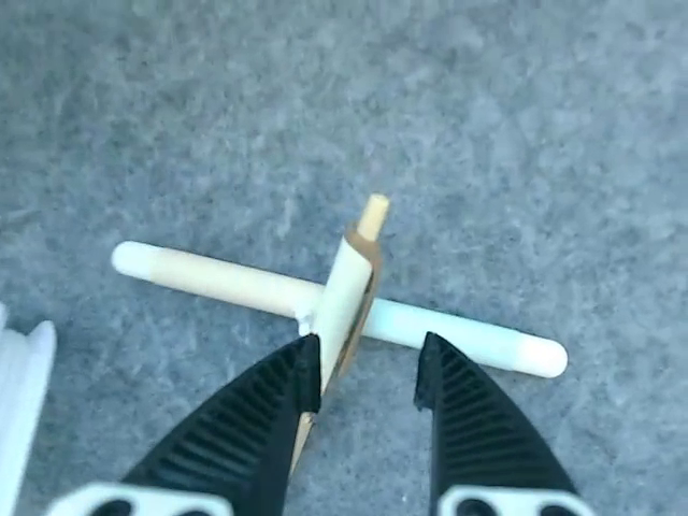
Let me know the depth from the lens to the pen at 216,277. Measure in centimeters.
15.0 centimeters.

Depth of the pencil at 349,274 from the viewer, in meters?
The depth is 0.128 meters.

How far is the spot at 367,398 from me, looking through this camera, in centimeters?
16.3 centimeters, roughly.

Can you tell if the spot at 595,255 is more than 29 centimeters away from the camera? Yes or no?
No.

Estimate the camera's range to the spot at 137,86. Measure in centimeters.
It's roughly 14.8 centimeters from the lens.

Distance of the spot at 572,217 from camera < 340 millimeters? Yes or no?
Yes.

